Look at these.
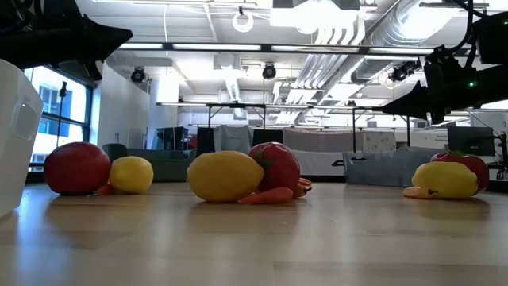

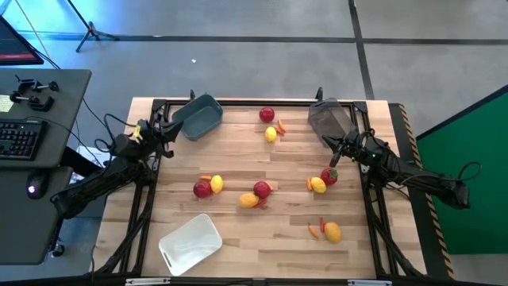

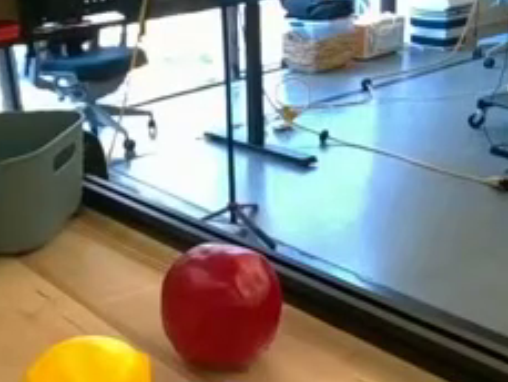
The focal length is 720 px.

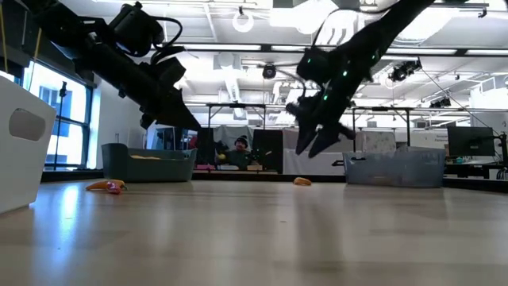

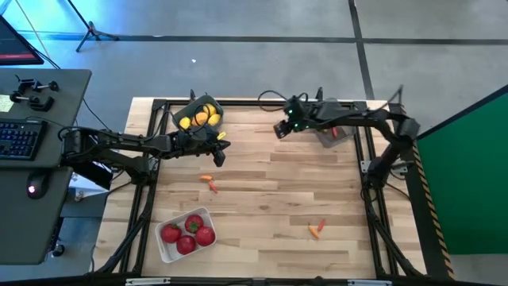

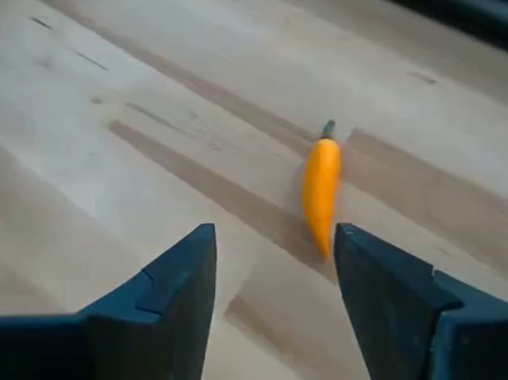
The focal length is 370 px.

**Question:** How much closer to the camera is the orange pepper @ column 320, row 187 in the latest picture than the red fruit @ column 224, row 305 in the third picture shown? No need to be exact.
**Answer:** 8 inches.

